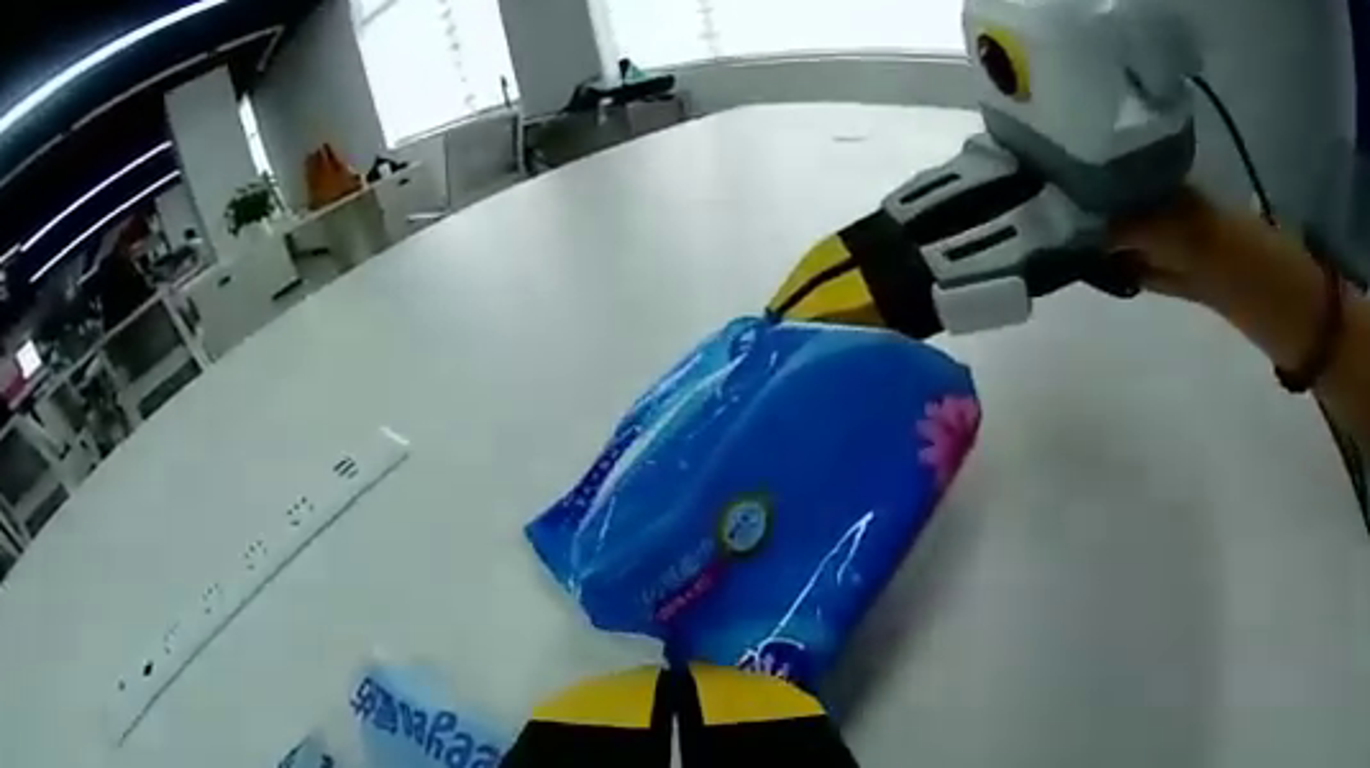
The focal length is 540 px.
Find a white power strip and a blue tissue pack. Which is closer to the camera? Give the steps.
White power strip: at (352, 474), depth ~ 29.9 cm
Blue tissue pack: at (756, 500), depth ~ 13.5 cm
Compare the depths: 13.5 < 29.9
Closer to the camera: blue tissue pack
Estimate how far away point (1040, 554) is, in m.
0.175
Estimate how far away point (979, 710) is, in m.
0.136
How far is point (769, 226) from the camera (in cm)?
50.6
